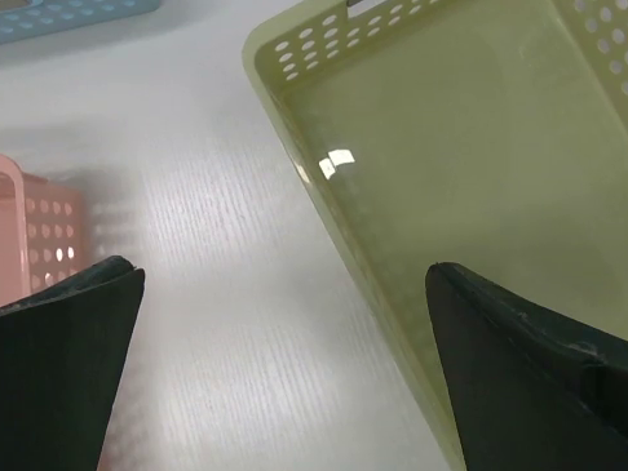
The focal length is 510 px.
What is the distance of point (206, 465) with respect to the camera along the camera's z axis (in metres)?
0.344

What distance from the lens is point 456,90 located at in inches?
13.32

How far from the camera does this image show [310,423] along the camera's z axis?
13.49 inches

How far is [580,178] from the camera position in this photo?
1.099 feet

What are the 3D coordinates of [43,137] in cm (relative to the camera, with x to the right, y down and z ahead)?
(-19.3, -6.9, 34.8)

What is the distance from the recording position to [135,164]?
1.137ft

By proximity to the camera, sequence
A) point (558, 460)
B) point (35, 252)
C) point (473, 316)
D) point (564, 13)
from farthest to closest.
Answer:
point (564, 13) > point (35, 252) > point (473, 316) > point (558, 460)

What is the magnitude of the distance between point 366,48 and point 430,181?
0.327 ft

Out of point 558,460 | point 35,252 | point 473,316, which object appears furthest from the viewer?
point 35,252

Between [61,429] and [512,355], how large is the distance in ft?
0.293

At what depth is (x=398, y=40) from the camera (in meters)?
0.339

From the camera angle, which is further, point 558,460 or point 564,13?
point 564,13

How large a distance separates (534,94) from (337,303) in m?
0.190

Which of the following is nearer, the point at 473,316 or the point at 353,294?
the point at 473,316

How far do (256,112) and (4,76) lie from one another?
0.187 m

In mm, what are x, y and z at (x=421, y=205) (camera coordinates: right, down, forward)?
(71, -19, 338)

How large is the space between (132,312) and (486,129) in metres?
0.271

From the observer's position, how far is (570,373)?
79 millimetres

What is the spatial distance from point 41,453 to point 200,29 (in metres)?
0.320

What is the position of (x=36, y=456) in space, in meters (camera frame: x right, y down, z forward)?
(-0.051, 0.040, 0.091)

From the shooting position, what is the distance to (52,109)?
34.8cm

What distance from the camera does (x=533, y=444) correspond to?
0.298 feet

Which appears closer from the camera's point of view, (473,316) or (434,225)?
(473,316)
